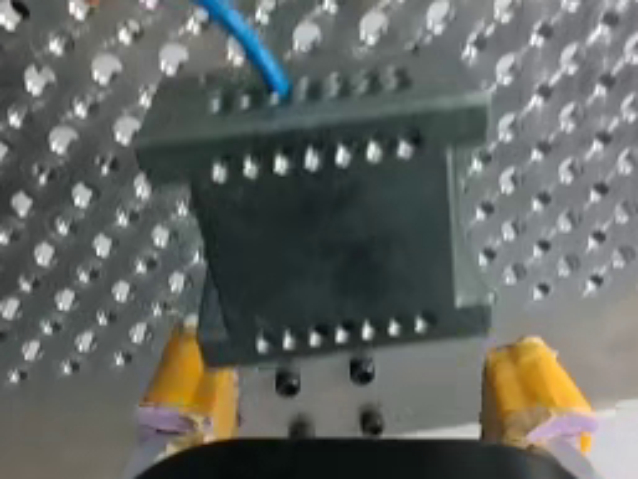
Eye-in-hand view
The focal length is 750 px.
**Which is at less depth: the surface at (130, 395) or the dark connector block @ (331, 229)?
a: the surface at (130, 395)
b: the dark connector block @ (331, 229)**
b

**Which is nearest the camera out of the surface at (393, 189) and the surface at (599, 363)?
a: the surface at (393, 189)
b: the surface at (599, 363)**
a

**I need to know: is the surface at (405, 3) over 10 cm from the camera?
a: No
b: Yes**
b

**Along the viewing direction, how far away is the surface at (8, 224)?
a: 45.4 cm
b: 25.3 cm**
b

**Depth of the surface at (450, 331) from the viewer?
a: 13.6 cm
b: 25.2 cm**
a

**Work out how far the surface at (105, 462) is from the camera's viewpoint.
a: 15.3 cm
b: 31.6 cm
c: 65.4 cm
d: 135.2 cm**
b

